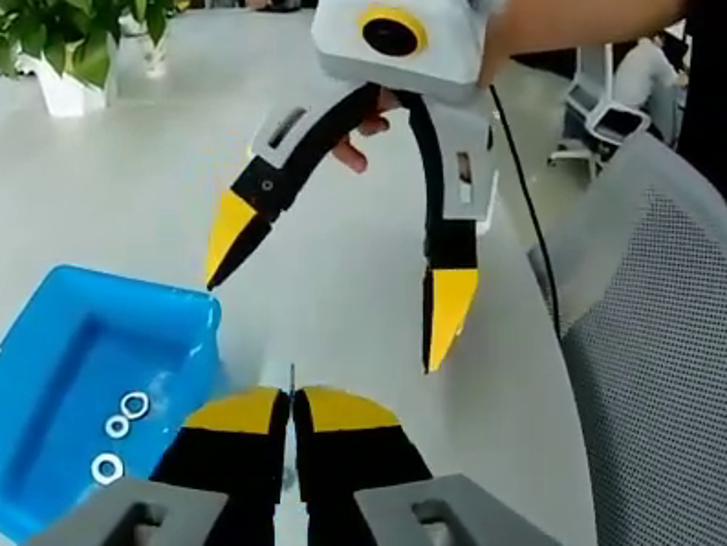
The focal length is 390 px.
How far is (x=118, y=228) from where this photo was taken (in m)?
0.299

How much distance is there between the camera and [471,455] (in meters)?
0.212

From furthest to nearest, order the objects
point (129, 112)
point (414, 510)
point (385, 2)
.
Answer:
point (129, 112) → point (385, 2) → point (414, 510)

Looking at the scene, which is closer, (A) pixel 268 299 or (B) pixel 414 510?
(B) pixel 414 510

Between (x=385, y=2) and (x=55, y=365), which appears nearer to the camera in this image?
(x=385, y=2)

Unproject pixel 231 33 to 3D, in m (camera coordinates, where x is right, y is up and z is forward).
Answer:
(-0.354, 0.675, 0.899)

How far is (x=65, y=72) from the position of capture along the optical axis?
0.356 meters

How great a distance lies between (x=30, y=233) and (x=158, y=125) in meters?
0.252

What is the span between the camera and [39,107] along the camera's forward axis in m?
0.476

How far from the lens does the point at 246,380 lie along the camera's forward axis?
22.7 centimetres

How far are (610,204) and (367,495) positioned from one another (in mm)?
319

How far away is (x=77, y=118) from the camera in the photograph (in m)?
0.450

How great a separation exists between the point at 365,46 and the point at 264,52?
0.774 metres

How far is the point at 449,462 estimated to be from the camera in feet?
0.683

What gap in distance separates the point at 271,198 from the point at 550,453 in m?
0.234

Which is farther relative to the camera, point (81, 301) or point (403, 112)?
point (403, 112)

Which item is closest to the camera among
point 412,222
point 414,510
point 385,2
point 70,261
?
point 414,510

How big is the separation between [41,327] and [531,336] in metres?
0.344

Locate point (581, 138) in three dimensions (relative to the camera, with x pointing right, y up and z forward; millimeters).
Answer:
(1523, 821, 2222)

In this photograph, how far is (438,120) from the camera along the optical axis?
0.565 ft

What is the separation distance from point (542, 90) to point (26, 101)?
438.3cm

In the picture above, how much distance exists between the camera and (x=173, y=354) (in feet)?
0.742

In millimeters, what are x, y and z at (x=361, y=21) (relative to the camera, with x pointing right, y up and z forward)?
(3, 95, 126)
